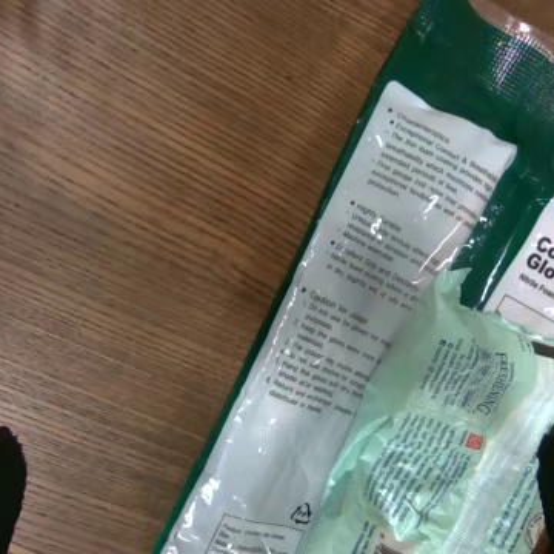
Prompt: How far is the green glove package at pixel (517, 176) displaced sideways from the gripper fingers, in m? Just the number. Positive means right.
Response: 0.085

Prompt: How far off is the pale green packet at pixel (473, 383) from the hand's fingertips, in m? Just the number.
Response: 0.080

Prompt: Approach-axis distance from fingertips to the green glove package at pixel (517, 176), please. Give it in m. Just the number.
Response: 0.107

